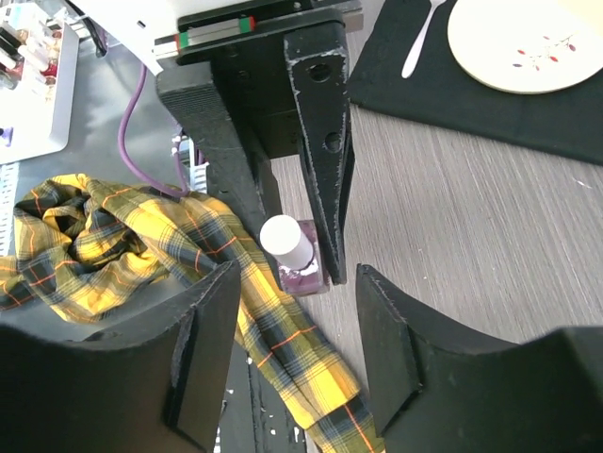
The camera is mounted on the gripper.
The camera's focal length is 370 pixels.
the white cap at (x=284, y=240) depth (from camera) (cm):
13.9
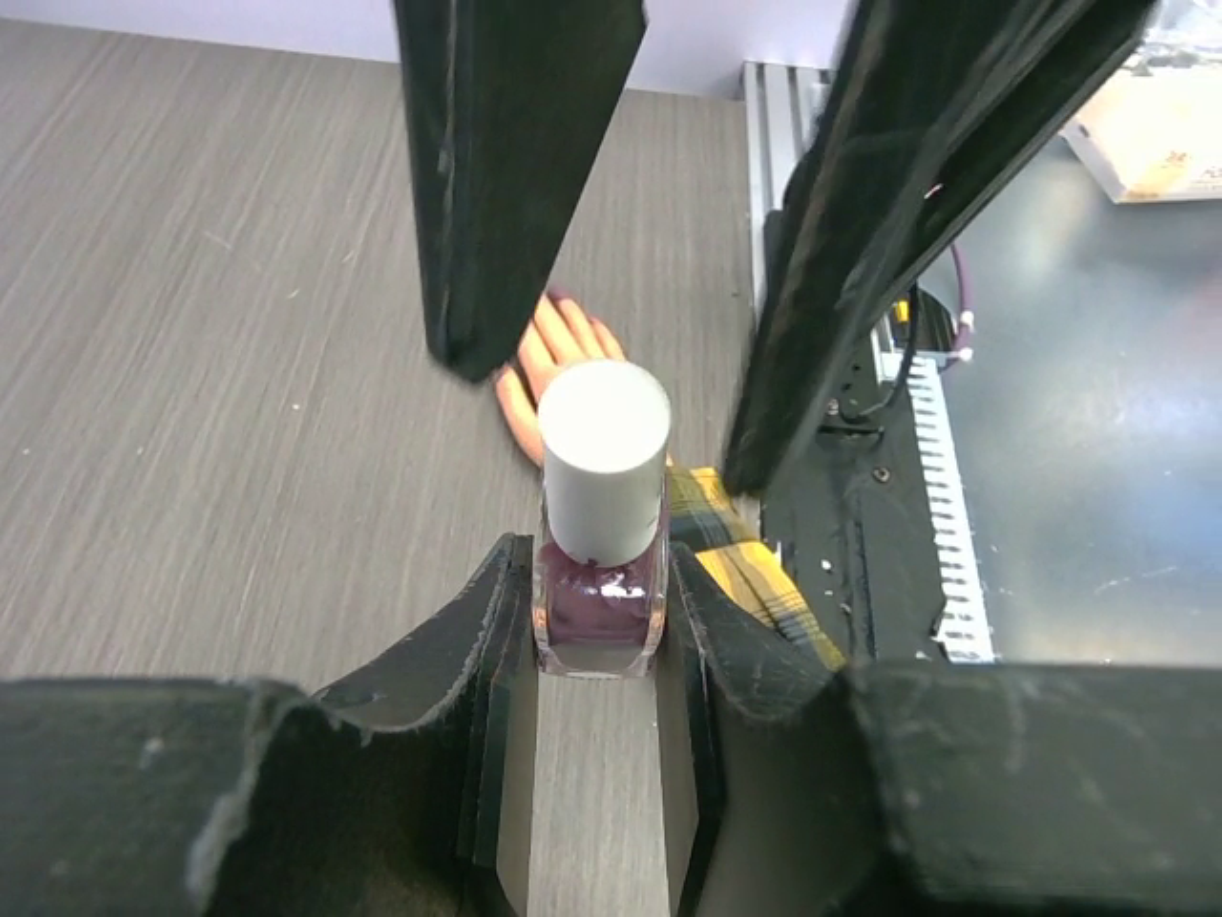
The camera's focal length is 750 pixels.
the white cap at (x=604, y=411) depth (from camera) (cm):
8.5
